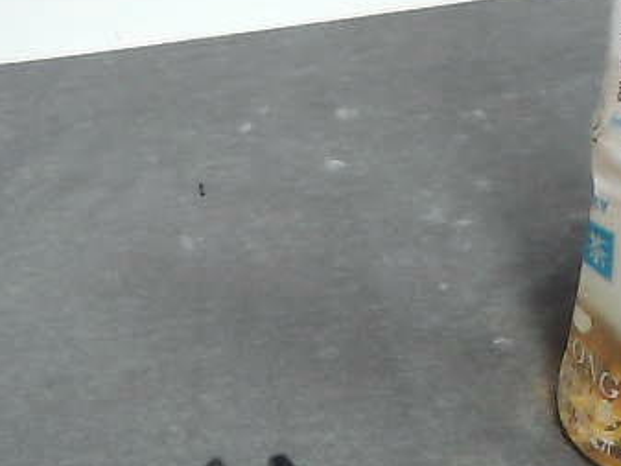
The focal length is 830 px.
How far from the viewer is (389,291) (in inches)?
14.85

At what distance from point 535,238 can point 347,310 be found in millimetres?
101

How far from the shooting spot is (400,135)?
0.52 meters

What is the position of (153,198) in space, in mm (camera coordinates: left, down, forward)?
(89, -20, 474)

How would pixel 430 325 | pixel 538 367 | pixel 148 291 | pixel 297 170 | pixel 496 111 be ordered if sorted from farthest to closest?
pixel 496 111
pixel 297 170
pixel 148 291
pixel 430 325
pixel 538 367

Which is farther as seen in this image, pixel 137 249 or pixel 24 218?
pixel 24 218

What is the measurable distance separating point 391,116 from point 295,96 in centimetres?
7.8

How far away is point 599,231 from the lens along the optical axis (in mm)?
250

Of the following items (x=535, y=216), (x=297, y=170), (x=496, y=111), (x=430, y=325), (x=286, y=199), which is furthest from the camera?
(x=496, y=111)

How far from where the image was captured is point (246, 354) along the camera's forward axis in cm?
34.7

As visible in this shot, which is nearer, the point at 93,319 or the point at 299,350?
the point at 299,350

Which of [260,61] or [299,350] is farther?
[260,61]

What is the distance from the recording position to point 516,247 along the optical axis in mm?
400

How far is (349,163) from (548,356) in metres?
0.20

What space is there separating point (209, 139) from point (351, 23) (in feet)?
0.76

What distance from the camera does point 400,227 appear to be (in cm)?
42.4

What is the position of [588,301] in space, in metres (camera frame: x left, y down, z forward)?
(-0.086, 0.021, 0.266)

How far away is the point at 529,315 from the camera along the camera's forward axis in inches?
13.96

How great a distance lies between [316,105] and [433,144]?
0.10m

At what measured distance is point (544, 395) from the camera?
0.31 meters

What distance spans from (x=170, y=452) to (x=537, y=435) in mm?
131

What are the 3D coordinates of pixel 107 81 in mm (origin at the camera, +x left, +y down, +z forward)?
(158, -118, 652)

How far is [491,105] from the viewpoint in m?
0.54
